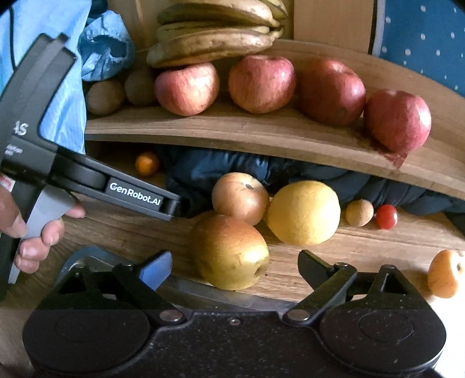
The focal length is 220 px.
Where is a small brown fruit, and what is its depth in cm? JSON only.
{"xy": [359, 213], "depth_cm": 18.3}
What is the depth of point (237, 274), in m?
0.138
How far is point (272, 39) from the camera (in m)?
0.176
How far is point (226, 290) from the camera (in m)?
0.160
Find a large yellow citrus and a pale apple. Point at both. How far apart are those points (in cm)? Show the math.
Large yellow citrus: at (304, 212), depth ≈ 15.7 cm
Pale apple: at (240, 198), depth ≈ 17.4 cm
Offset in the image plane ≈ 4.9 cm
Depth offset = 17.4 - 15.7 = 1.7 cm
Straight-line distance = √(offset in the image plane² + depth offset²) = √(4.9² + 1.7²) = 5.2 cm
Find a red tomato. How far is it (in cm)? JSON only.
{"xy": [386, 217], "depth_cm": 18.0}
